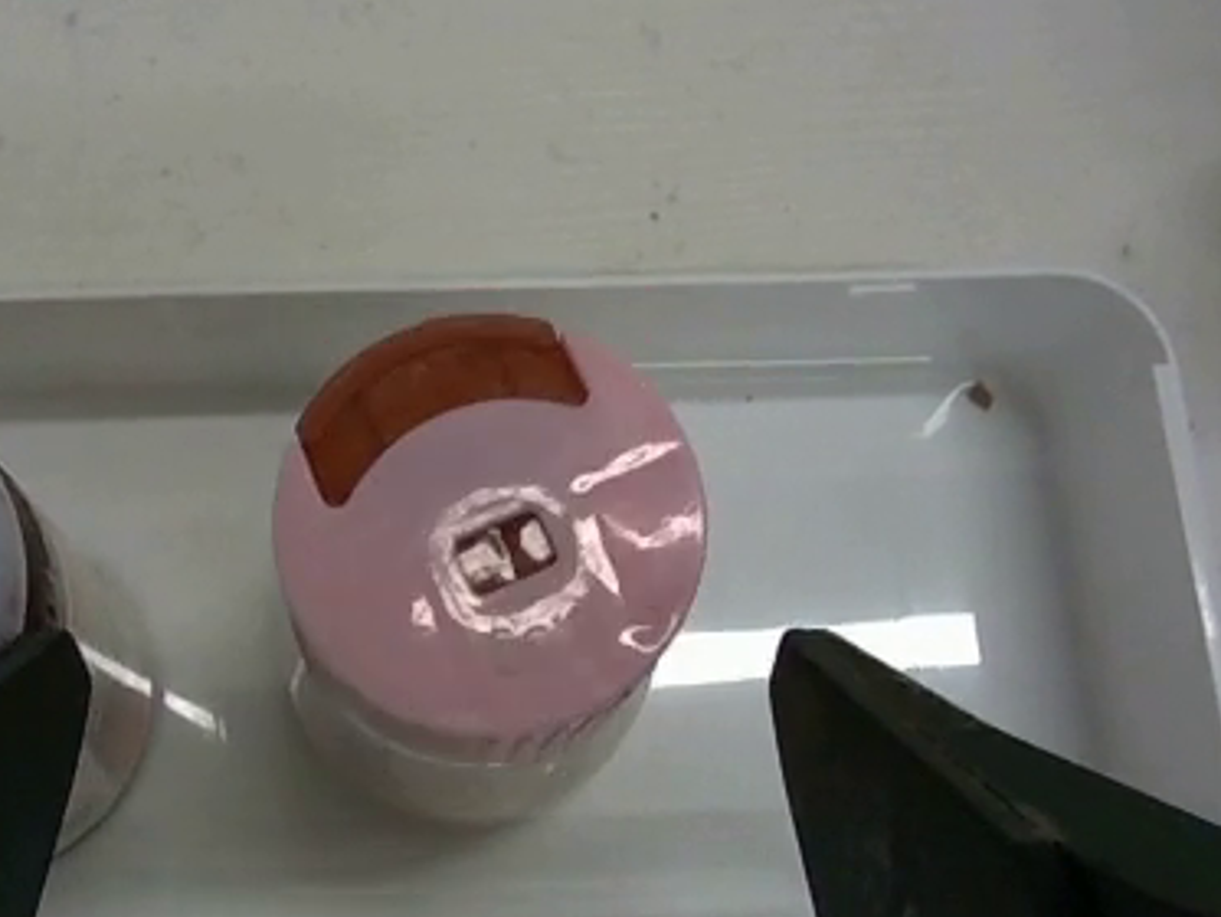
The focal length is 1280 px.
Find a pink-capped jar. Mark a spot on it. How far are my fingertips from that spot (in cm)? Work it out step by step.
Where the fingertips would meet: pixel (422, 661), depth ≈ 14.9 cm
Pink-capped jar: pixel (492, 499), depth ≈ 13.6 cm
Forward = object depth - fingertip depth = 13.6 - 14.9 = -1.3 cm
Right of the fingertips ≈ 0.8 cm
Down from the fingertips ≈ -1.9 cm
Straight-line distance = √(forward² + right² + down²) = √((-1.3)² + 0.8² + (-1.9)²) = 2.4 cm
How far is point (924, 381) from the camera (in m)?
0.256
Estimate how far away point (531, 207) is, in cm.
26.9
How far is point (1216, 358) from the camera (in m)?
0.267
